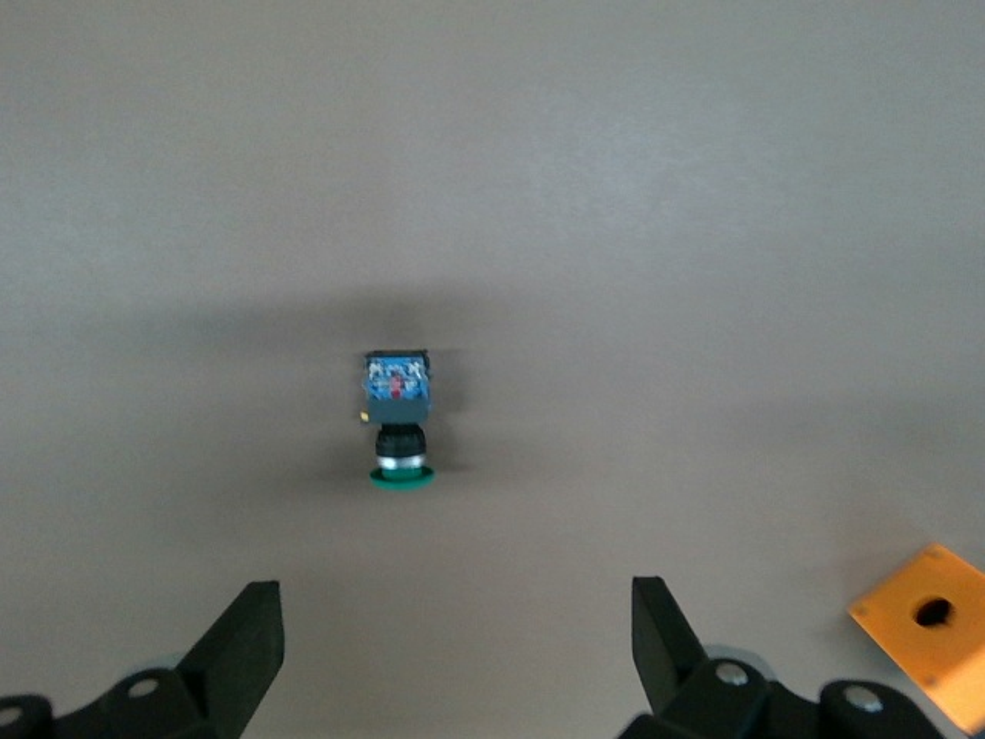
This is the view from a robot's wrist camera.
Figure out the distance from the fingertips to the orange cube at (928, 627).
12.8 inches
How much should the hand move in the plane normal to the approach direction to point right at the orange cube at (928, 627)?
right 10.3 inches, down 4.2 inches
